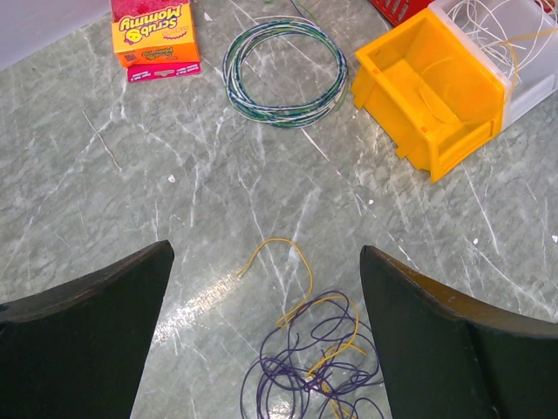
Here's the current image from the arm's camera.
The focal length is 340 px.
Must the yellow bin at [437, 100] go left or right to be in the horizontal centre of the picture?
Left.
The sponge box at [158, 37]: which way does the yellow bin at [437, 100] have to move to get there, right or left?
Left.
To head to the yellow bin at [437, 100], should the sponge box at [158, 37] move down or up in the image?
Down.
If the gripper moves 0.2 metres forward, will its fingertips overshoot the yellow bin at [437, 100]? Return a boolean.
False
